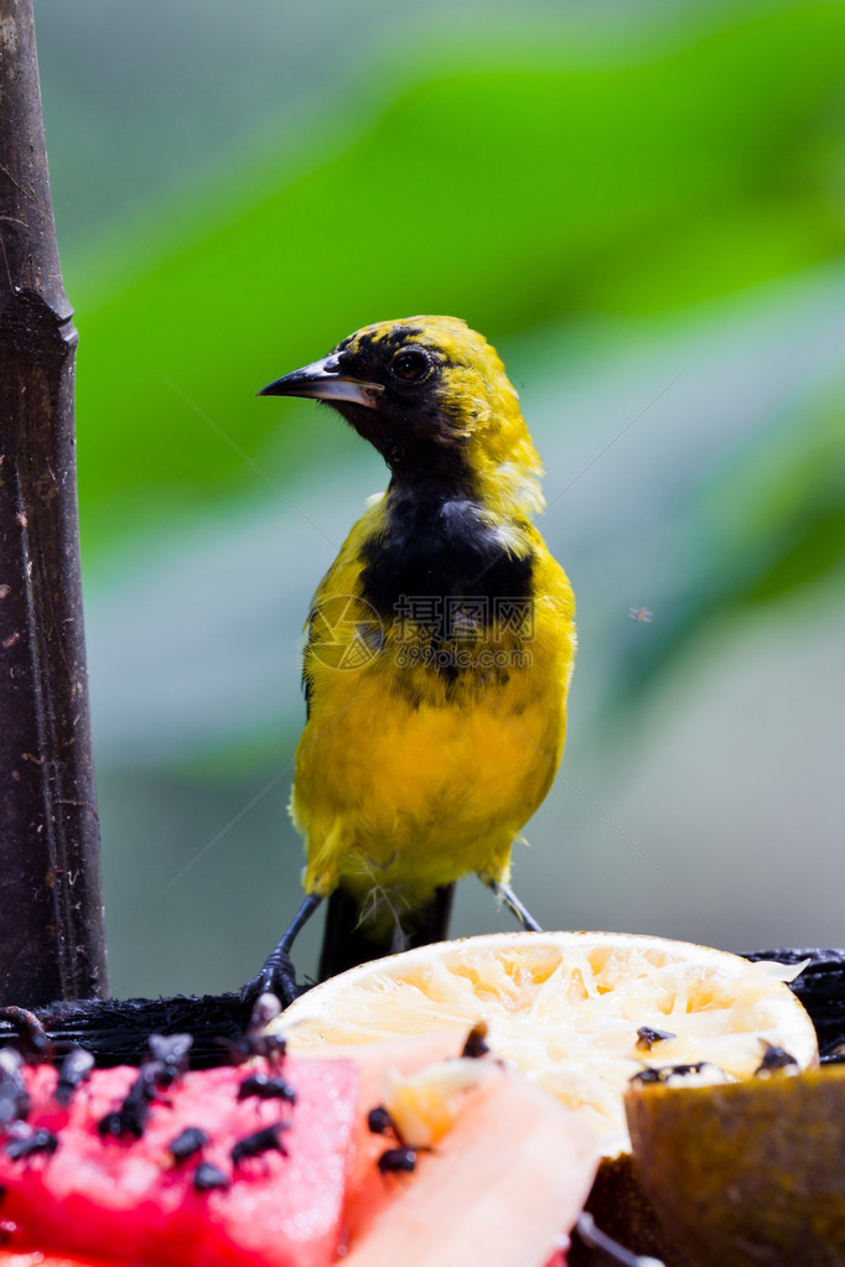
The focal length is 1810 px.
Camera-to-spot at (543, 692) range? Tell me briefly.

It's 35.2 cm away.

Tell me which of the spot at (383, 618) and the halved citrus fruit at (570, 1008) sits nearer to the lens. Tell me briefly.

The halved citrus fruit at (570, 1008) is closest.

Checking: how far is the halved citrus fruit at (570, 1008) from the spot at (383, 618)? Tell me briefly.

About 10.9 cm apart.

